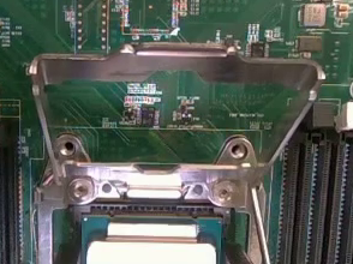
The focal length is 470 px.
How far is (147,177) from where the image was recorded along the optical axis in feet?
0.476

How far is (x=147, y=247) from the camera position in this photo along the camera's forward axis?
146 mm

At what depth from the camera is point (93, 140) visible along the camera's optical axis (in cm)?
15.3

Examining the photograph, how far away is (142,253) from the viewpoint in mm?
145

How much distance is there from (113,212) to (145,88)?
0.042 metres

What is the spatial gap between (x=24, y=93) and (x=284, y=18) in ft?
0.282

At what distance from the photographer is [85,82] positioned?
149mm

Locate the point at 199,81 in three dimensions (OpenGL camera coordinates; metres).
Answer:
(0.007, 0.016, -0.154)

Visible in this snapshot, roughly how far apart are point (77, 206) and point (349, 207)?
3.47 inches

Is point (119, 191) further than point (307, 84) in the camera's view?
Yes

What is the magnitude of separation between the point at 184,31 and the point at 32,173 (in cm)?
6.7

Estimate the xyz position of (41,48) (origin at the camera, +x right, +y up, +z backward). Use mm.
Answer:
(-43, 27, -146)

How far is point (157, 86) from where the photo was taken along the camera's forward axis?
152 millimetres

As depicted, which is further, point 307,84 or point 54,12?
point 54,12

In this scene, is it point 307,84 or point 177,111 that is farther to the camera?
point 177,111

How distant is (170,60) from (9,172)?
3.19 inches

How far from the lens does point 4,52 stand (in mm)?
144

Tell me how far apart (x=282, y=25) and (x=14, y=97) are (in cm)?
8.8

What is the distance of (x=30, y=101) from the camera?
0.148 metres

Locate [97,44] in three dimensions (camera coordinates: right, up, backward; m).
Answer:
(-0.025, 0.028, -0.147)

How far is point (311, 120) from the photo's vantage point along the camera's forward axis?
0.466 ft
